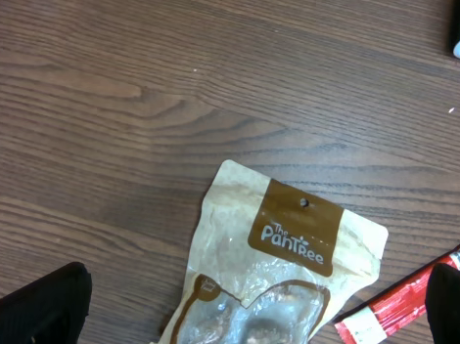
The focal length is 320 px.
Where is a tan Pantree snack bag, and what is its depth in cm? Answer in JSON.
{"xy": [287, 250], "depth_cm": 24.7}
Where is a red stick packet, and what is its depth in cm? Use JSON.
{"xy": [391, 310], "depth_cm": 26.6}
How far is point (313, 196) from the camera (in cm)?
27.9
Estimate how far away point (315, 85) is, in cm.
28.9
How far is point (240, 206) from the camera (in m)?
0.256
